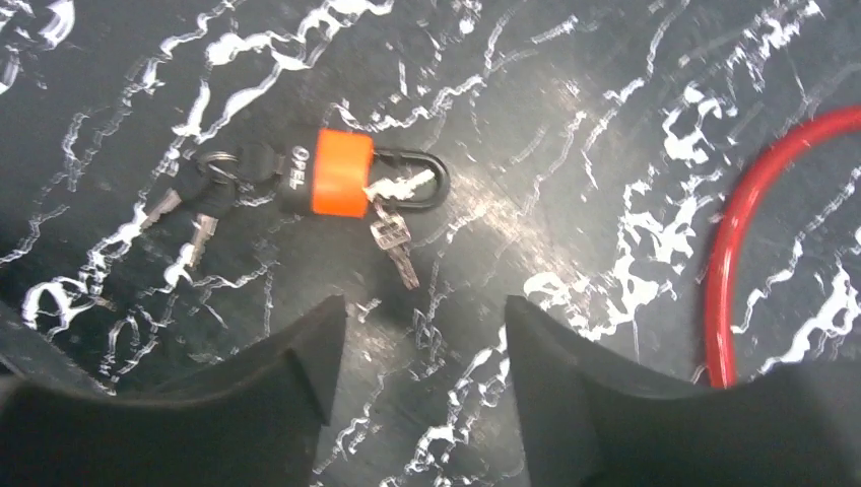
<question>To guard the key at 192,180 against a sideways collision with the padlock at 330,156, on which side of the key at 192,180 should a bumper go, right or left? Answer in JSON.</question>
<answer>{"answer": "right"}</answer>
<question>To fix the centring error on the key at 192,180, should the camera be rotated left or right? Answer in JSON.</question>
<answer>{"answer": "left"}</answer>
